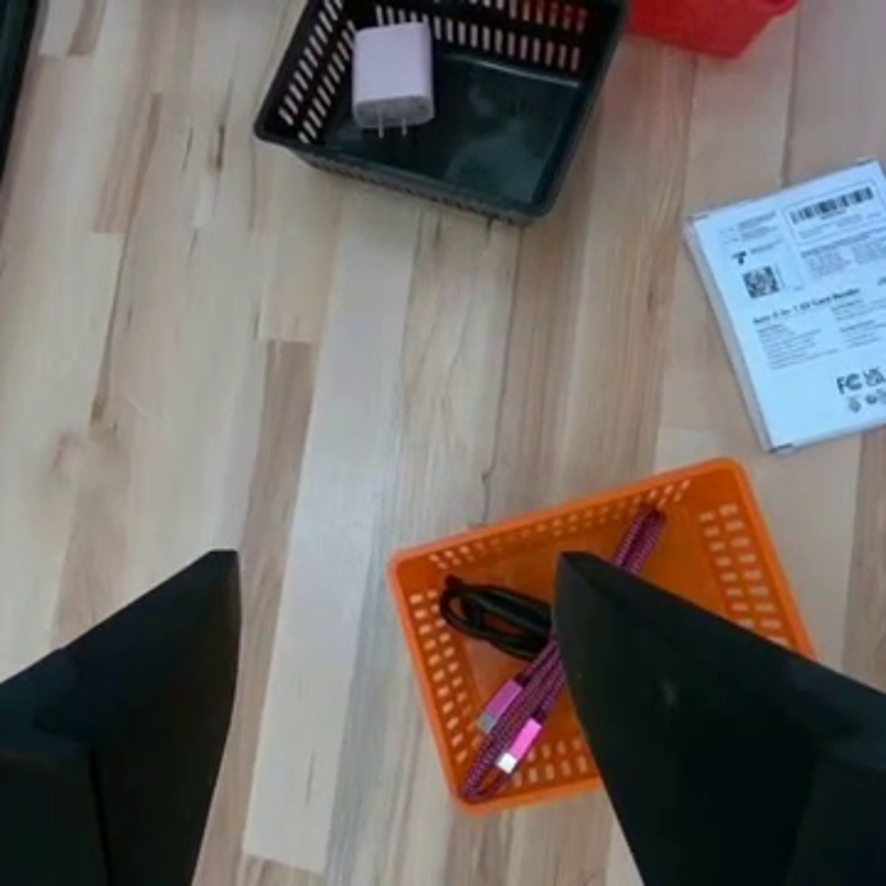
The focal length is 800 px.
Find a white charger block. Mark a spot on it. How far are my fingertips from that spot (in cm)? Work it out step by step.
Where the fingertips would meet: pixel (405, 590), depth ≈ 11.0 cm
White charger block: pixel (392, 50), depth ≈ 41.9 cm
Forward = object depth − fingertip depth = 41.9 − 11.0 = 30.9 cm
Right of the fingertips ≈ 2.2 cm
Down from the fingertips ≈ -23.1 cm
Distance = √(forward² + right² + down²) = √(30.9² + 2.2² + (-23.1)²) = 38.6 cm
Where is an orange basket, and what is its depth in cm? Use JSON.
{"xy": [714, 562], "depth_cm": 36.5}
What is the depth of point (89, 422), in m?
0.47
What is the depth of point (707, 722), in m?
0.07
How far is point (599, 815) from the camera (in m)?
0.37
